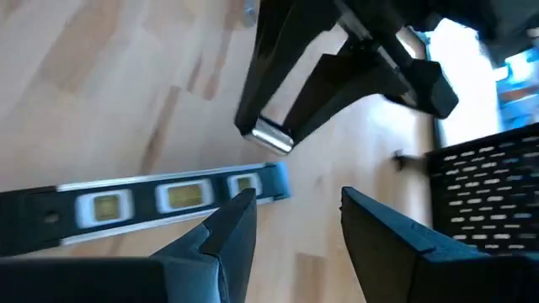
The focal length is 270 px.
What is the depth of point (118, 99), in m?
0.23
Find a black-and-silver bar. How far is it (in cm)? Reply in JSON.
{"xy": [66, 214], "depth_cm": 17.8}
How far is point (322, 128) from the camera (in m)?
0.37
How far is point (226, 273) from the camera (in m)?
0.06
